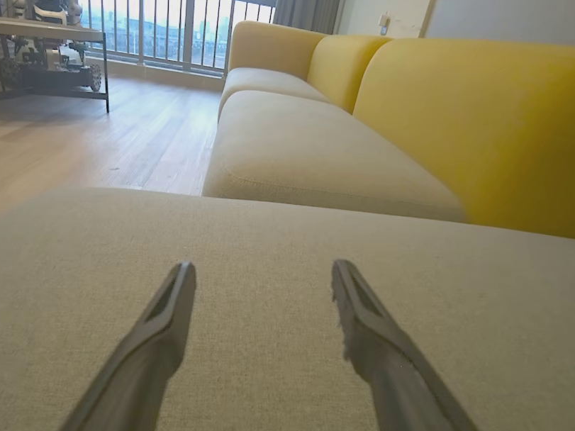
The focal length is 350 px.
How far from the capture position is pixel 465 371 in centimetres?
26.4

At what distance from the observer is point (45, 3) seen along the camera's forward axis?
2.274m

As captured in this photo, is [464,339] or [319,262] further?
[319,262]

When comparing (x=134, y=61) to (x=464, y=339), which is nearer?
(x=464, y=339)

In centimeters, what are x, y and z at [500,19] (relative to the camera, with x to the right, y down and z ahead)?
(75.9, -69.8, 130.9)

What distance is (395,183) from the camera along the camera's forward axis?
76.6 cm

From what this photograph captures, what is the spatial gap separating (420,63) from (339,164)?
64.6 cm

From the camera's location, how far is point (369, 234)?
442 millimetres

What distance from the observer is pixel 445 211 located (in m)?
0.769

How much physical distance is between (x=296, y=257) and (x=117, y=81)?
3.457m

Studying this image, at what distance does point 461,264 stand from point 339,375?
0.801ft

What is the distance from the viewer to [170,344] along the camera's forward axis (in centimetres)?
7.7

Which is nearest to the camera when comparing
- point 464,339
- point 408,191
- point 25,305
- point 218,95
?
point 25,305

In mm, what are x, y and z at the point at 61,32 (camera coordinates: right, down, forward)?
(-1177, -957, 1757)

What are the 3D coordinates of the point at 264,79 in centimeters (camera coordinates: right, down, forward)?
(-13.7, -77.9, 203.4)

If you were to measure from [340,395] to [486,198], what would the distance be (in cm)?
70.9

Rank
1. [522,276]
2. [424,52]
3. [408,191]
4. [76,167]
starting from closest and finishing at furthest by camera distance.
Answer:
[522,276], [408,191], [424,52], [76,167]

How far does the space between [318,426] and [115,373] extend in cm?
18.0

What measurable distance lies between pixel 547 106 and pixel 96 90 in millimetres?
2813

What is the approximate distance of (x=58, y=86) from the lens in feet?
7.864

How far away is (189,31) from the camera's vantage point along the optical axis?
3.672 meters

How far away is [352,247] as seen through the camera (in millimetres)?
399

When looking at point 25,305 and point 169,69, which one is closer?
point 25,305
